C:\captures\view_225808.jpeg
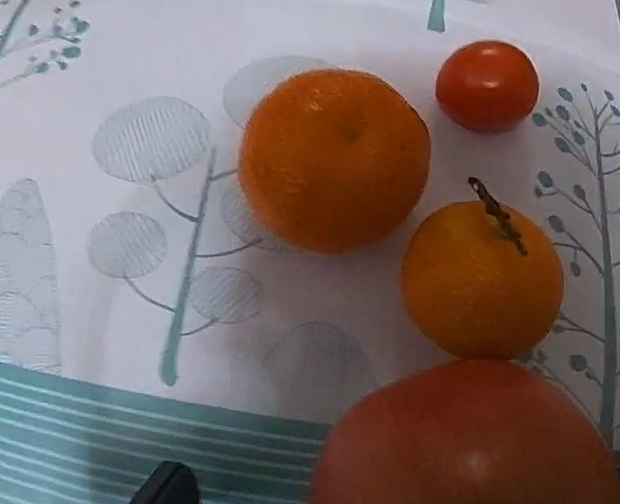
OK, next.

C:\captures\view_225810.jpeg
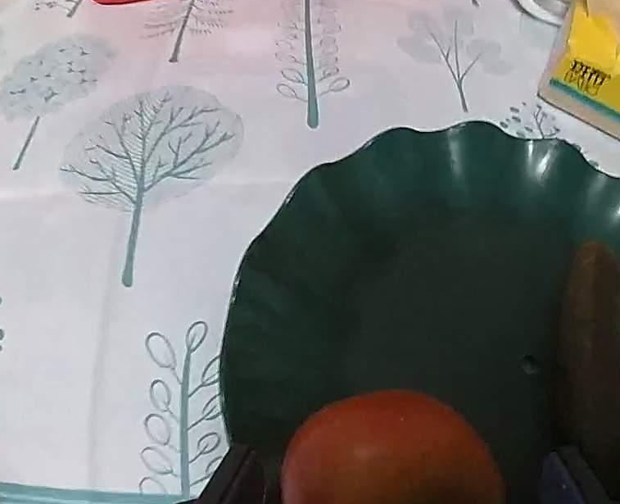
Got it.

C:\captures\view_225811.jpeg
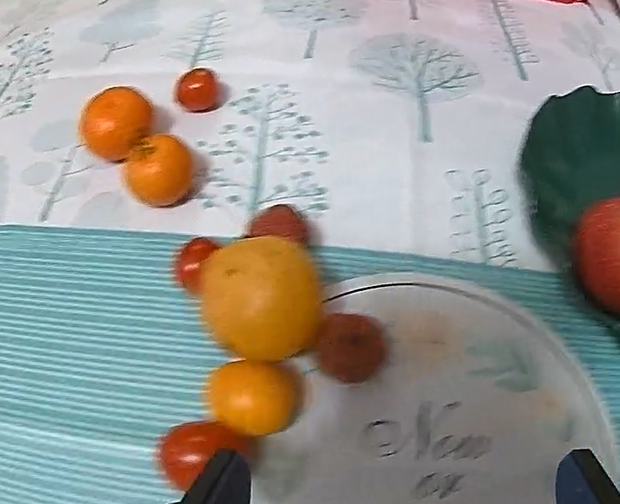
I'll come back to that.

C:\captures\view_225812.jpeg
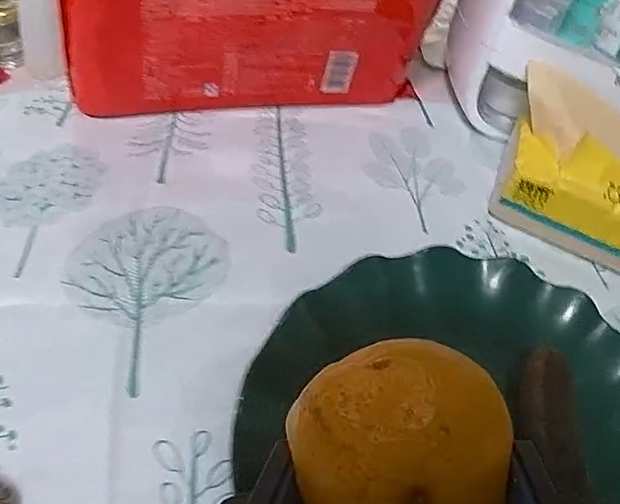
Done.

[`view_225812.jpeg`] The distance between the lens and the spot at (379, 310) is 26.1cm.
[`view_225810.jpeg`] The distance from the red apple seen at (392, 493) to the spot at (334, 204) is 12.9cm.
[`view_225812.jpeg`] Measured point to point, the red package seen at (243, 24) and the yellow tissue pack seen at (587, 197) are 27.1cm apart.
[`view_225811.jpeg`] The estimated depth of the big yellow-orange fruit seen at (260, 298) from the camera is 19.8cm.
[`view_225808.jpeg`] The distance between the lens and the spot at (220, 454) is 12.4cm.
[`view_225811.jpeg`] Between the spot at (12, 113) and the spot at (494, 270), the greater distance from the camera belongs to the spot at (12, 113).
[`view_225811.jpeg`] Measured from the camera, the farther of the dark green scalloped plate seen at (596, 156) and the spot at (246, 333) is the dark green scalloped plate seen at (596, 156).
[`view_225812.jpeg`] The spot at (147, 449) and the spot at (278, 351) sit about 7.7cm from each other.
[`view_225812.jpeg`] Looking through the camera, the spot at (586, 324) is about 26.4cm away.
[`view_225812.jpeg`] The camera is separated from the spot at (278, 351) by 22.8cm.
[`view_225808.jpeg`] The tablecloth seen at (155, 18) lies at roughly 16.1cm from the camera.
